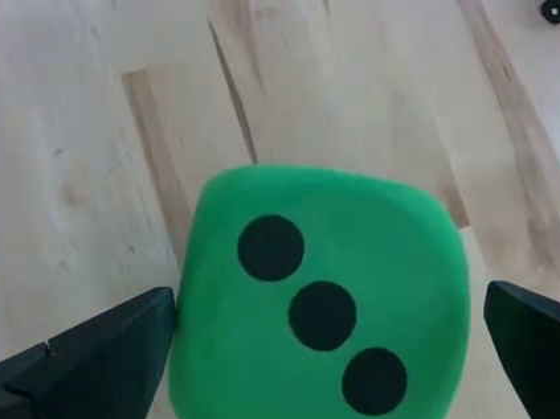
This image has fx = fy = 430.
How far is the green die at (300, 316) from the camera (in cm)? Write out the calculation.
True size ~ 7.6 cm
Edges: (179, 300), (466, 340)
Size in pixels = sqrt((466 - 179)**2 + (340 - 300)**2) = 290 px
Depth = focal length * true size / size in pixels = 430 * 7.6 / 290 = 11.3 cm
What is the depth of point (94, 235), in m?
0.182
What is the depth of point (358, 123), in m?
0.199
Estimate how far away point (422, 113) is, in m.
0.203
